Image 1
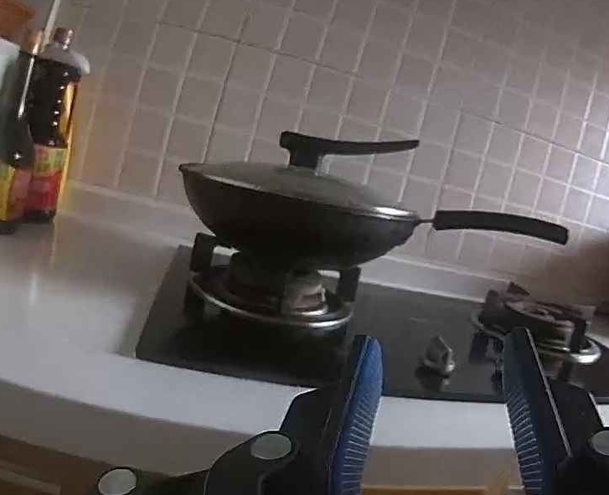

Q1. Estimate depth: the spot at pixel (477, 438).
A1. 40.8 centimeters

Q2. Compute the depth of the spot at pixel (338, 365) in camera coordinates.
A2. 51.0 centimeters

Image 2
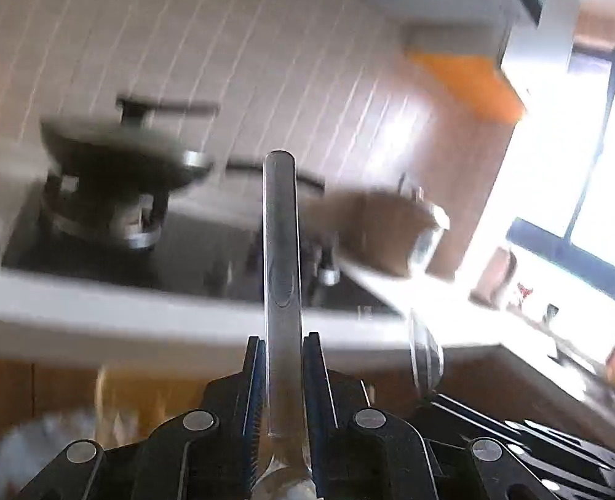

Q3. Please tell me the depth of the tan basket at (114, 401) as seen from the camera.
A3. 23.3 centimeters

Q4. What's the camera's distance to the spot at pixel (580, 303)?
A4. 124.4 centimeters

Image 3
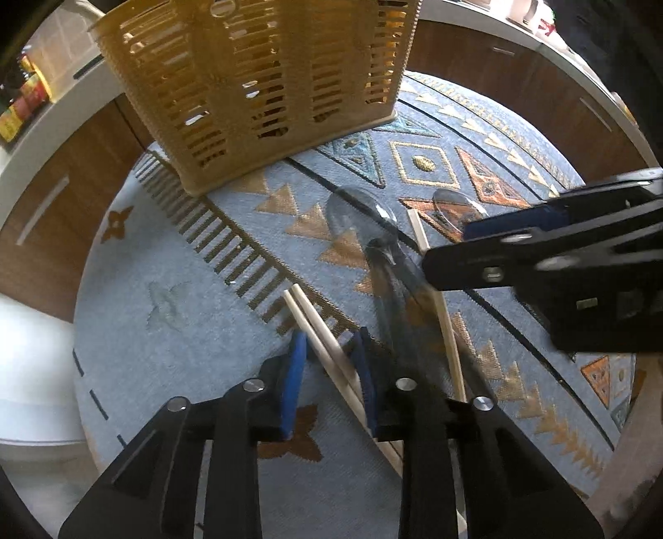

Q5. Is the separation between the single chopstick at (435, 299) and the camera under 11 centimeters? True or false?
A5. false

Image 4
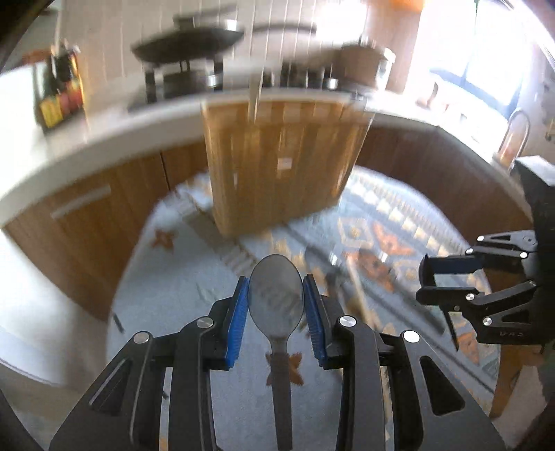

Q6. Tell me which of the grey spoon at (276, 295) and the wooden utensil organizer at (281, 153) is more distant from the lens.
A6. the wooden utensil organizer

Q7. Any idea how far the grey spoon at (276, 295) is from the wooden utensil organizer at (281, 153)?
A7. 13.5 centimeters

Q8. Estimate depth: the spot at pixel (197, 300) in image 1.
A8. 59.3 centimeters

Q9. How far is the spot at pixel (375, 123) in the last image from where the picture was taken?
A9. 48.3 centimeters

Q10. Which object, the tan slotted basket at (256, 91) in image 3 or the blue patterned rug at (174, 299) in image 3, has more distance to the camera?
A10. the blue patterned rug

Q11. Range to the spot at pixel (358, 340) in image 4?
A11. 6.2 centimeters

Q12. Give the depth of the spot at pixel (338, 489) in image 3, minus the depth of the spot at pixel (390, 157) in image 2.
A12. -114.6 centimeters

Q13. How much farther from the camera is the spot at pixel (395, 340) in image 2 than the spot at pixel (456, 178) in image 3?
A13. 45.8 centimeters

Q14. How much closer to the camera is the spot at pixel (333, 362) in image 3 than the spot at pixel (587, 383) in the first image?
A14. 45.3 centimeters

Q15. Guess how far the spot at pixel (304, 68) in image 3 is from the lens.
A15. 10.8 centimeters

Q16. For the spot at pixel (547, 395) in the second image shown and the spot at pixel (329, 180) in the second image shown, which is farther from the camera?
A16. the spot at pixel (329, 180) in the second image shown

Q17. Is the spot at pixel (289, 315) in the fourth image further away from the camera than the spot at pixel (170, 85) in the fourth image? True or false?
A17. false

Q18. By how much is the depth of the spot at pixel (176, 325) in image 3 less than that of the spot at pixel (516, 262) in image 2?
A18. 111.0 centimeters

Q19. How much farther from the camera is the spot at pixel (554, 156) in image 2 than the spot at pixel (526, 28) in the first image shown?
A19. 51.2 centimeters

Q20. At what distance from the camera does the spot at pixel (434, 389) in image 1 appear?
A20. 49.2 centimeters

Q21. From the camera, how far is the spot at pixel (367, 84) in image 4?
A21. 77.2 centimeters

